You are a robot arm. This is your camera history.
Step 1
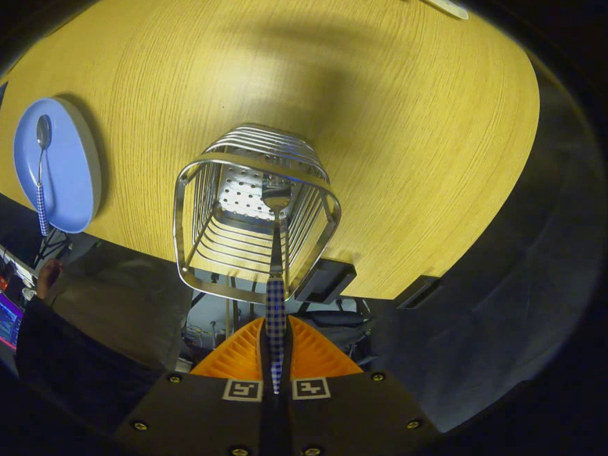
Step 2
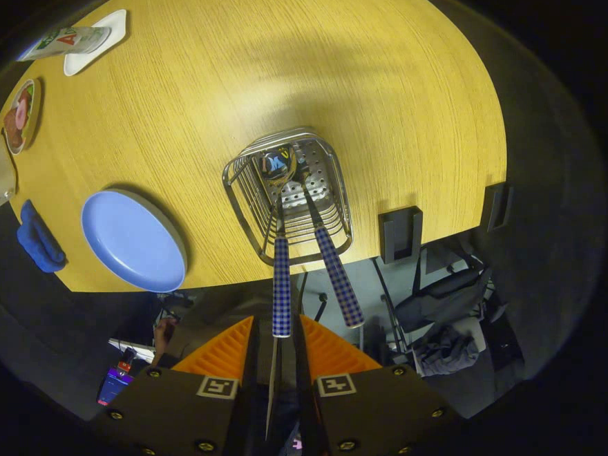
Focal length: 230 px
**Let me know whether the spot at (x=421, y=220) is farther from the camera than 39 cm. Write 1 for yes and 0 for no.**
0

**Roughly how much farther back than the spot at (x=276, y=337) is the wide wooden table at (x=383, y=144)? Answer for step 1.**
6.2 cm

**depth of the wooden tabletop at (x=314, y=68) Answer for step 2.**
17.4 cm

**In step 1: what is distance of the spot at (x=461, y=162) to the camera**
18.4 cm

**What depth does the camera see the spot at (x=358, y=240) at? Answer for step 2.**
29.0 cm

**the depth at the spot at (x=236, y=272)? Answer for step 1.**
27.3 cm

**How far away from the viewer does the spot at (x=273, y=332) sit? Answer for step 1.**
11.5 cm

